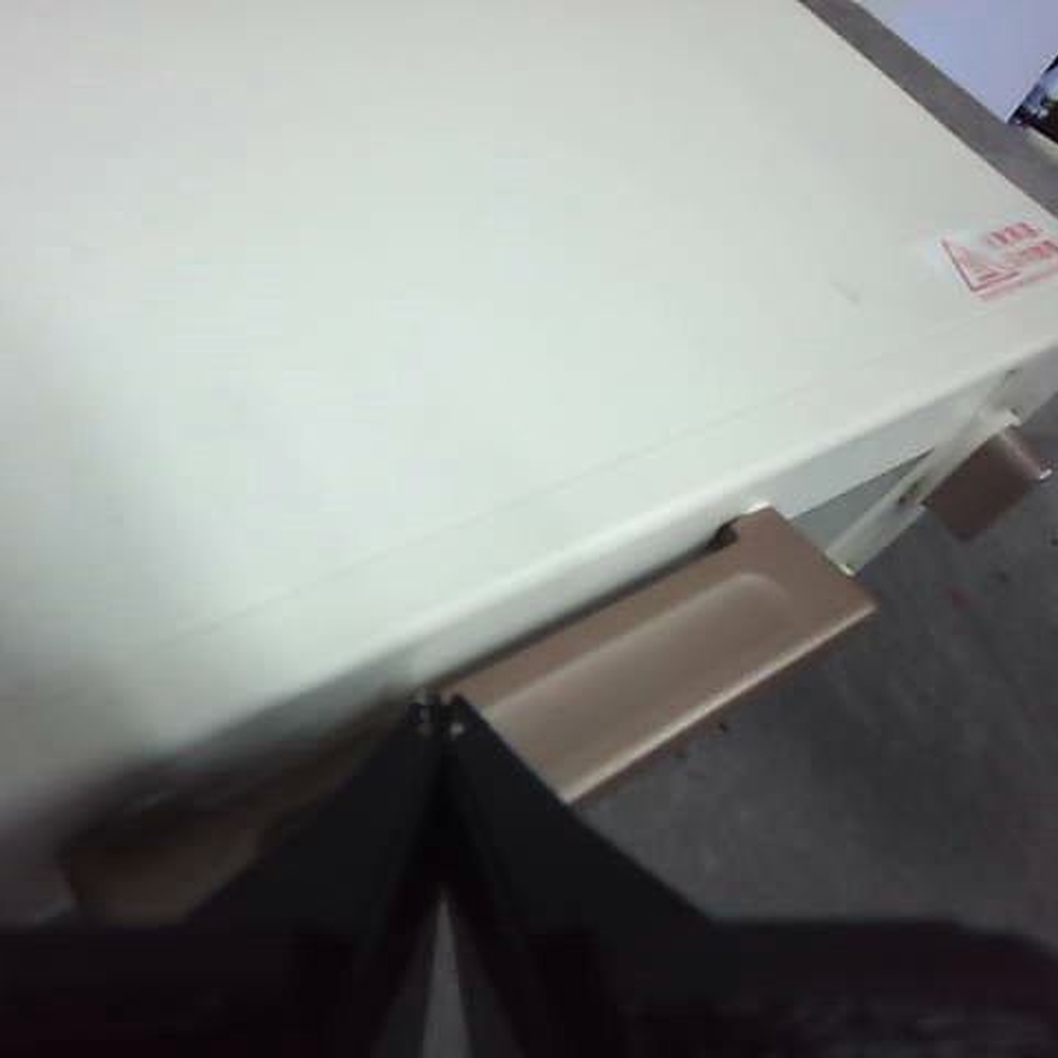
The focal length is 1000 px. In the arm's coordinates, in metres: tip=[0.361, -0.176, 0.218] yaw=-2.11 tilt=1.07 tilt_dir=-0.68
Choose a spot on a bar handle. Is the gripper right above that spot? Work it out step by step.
Bar handle: at (666, 653)
Spot straight below the gripper: (434, 794)
Error right in the image ≈ 0.039 m
Error up in the image ≈ 0.032 m
Image right, in the arm's axes = (cos(yaw), sin(yaw)) = (cos(-2.11), sin(-2.11)) = (-0.513, -0.858)
Image up, in the arm's axes = (-sin(yaw), cos(yaw)) = (0.858, -0.513)
Move = error right * image right + error up * image up = 0.039 * (-0.513, -0.858) + 0.032 * (0.858, -0.513) = (0.007, -0.050) m
Goal = tip + move = (0.361, -0.176) + (0.007, -0.050) = (0.368, -0.226) m
Distance to move = sqrt(0.007^2 + (-0.050)^2) = 0.050 m
Lined up (within 0.02 m)? 0.050 >= 0.02, so no
